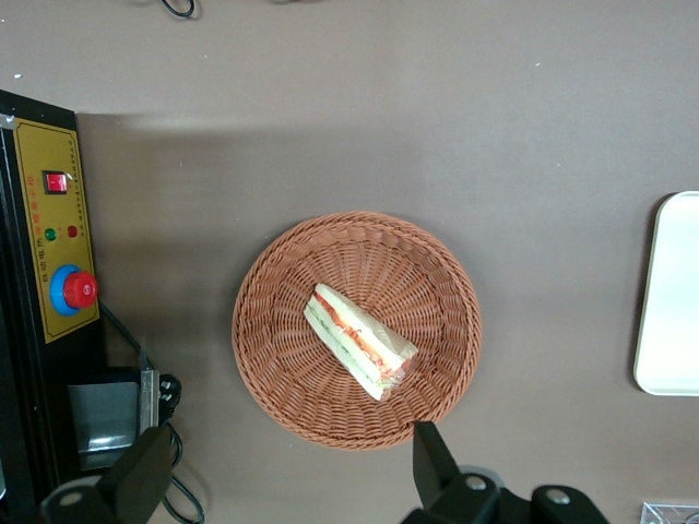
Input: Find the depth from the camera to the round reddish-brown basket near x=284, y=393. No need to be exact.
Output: ~535 millimetres
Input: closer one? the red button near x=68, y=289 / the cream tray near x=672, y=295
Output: the red button
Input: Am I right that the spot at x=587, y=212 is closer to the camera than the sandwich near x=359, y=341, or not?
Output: no
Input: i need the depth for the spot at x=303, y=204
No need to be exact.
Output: ~525 millimetres
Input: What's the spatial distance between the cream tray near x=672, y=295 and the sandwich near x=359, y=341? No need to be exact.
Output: ~413 millimetres
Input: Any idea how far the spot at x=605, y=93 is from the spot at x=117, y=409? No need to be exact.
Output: ~696 millimetres
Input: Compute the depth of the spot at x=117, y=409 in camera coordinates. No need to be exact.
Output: ~508 millimetres
